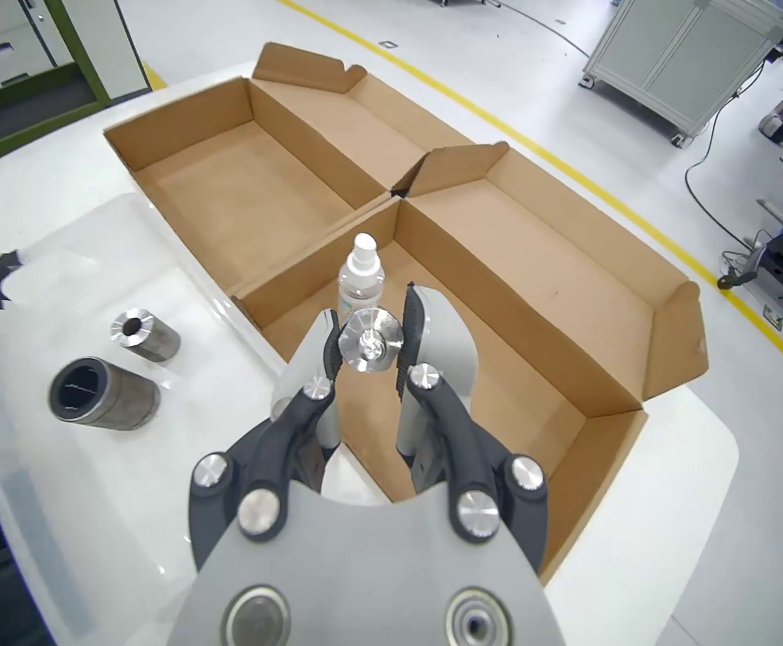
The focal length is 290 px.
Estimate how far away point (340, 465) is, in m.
0.267
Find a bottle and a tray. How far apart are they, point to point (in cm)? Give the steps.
Bottle: pixel (360, 276), depth ≈ 22.7 cm
Tray: pixel (92, 521), depth ≈ 22.8 cm
Gap across the image ≈ 31.1 cm
Depth gap = 22.8 − 22.7 = 0.1 cm
Total distance = √(gap across the image² + depth gap²) = √(31.1² + 0.1²) = 31.1 cm
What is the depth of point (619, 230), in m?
0.385
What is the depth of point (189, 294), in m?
0.330
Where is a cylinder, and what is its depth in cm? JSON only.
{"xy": [144, 334], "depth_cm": 25.6}
